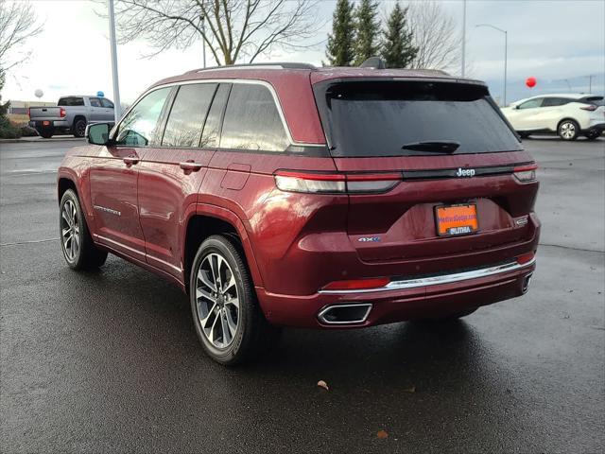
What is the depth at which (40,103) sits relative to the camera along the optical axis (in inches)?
3007

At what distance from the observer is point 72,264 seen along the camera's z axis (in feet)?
20.1

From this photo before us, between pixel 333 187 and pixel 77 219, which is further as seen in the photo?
pixel 77 219

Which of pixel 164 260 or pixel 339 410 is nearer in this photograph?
pixel 339 410

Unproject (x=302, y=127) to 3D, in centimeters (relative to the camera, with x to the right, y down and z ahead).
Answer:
(0, -53, 330)

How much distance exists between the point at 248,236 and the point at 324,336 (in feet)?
4.40

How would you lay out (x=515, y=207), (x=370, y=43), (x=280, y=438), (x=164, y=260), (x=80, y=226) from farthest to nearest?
(x=370, y=43) → (x=80, y=226) → (x=164, y=260) → (x=515, y=207) → (x=280, y=438)

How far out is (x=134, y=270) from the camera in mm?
6168

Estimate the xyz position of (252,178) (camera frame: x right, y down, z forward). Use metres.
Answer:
(-0.28, -0.27, 3.48)

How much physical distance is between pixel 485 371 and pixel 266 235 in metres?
1.66

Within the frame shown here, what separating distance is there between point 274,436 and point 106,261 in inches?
159

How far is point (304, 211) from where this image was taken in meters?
3.15

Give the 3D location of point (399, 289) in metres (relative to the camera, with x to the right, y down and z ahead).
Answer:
(0.51, 0.33, 3.28)

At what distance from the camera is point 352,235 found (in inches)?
126

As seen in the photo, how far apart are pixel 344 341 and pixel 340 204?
1.54 m

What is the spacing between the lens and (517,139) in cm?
393

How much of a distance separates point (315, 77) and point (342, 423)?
6.10 ft

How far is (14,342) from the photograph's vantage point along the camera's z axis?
4250 millimetres

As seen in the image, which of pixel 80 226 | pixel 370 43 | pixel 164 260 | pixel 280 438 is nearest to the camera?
pixel 280 438

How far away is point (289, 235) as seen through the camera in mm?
3217

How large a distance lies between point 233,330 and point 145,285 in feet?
7.09

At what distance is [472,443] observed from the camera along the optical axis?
3.02 metres
